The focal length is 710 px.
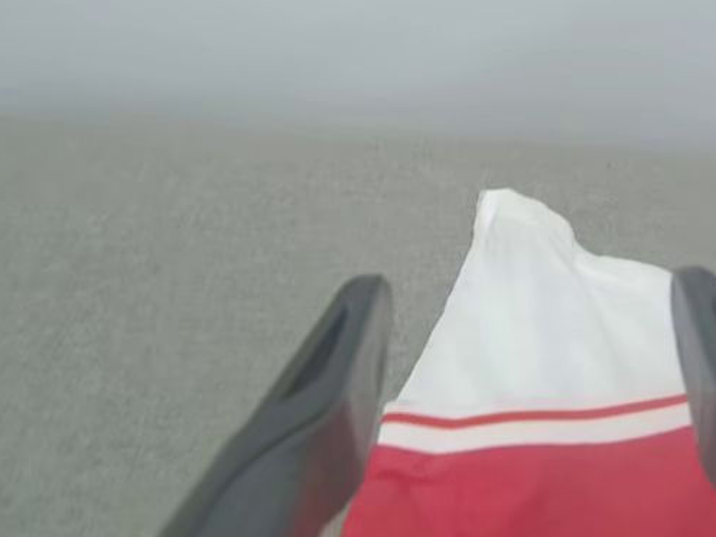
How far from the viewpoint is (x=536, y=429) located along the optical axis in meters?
0.258

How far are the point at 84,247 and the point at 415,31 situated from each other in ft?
0.939

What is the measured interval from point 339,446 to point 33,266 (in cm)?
29.1

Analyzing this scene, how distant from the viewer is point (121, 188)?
384mm

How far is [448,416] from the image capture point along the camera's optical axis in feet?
0.866

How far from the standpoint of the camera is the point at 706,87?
0.525 meters

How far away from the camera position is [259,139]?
0.416m

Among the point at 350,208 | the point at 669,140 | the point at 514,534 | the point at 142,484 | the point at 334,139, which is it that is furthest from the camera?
the point at 669,140

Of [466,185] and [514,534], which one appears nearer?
[514,534]

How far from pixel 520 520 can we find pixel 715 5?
0.422 meters

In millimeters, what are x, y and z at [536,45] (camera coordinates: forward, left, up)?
(519, -131, 171)

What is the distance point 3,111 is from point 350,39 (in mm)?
278

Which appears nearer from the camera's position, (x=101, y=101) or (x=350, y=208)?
(x=350, y=208)

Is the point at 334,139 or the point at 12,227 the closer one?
the point at 12,227

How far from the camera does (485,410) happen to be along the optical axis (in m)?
0.264

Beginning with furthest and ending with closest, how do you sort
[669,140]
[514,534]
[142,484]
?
[669,140] > [142,484] > [514,534]

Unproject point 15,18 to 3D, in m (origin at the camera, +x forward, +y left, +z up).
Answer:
(0.566, 0.233, 0.177)

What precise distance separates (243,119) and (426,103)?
14.5cm

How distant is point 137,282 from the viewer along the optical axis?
1.090ft

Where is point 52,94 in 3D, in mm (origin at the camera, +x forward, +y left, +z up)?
(611, 224, 134)

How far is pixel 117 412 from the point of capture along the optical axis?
28.6cm

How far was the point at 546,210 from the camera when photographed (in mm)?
347

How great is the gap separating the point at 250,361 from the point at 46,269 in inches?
4.10
